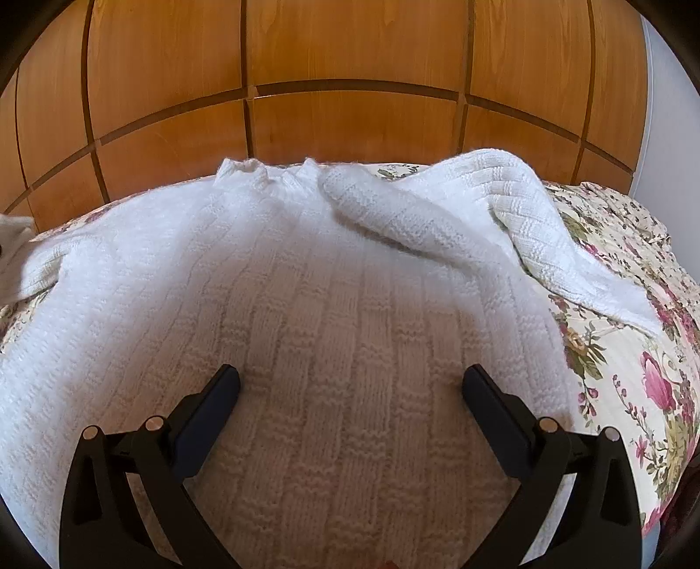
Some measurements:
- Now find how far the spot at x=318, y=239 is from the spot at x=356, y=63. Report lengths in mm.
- ~377 millimetres.
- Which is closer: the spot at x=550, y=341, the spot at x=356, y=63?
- The spot at x=550, y=341.
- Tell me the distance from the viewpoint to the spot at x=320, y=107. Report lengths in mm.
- ~379 millimetres.
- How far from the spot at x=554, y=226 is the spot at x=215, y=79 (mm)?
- ~531 millimetres.
